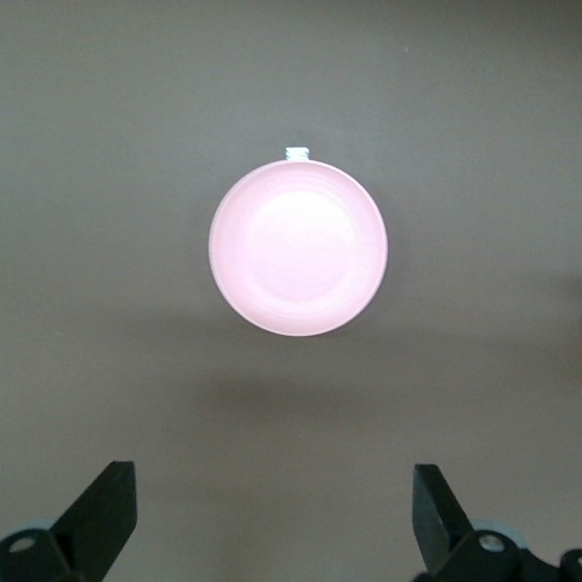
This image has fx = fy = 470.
(1) Along the gripper's pointing direction, would the pink plate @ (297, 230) lie beyond a 7.1 inches advance?
Solution: yes
(2) wrist view, how much up or down to line the jaws with the pink plate? Use inches. Leave out the unit. Use signs: + is up.
Solution: 4.1
